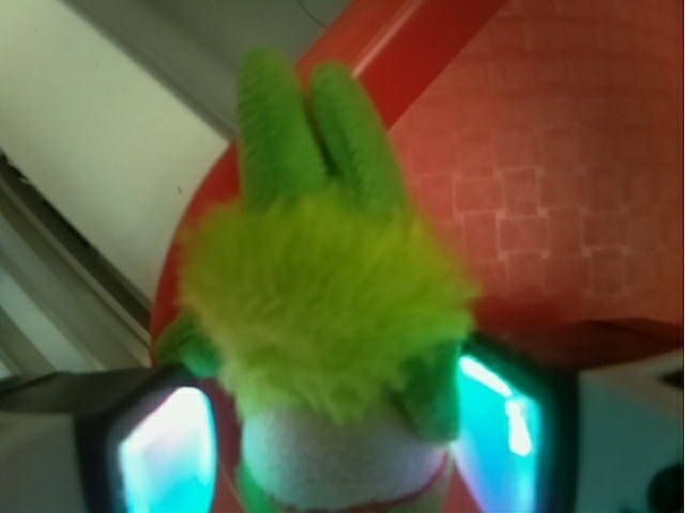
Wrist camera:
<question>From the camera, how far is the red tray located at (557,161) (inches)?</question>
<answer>2.7</answer>
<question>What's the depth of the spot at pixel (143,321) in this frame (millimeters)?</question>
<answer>87</answer>
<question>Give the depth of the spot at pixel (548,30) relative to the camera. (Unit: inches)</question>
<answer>2.6</answer>
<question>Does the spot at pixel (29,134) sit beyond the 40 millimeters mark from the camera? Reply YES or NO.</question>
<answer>YES</answer>
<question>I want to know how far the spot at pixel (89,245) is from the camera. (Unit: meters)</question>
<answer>0.092</answer>
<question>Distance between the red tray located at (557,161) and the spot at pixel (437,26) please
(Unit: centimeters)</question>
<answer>3.5</answer>
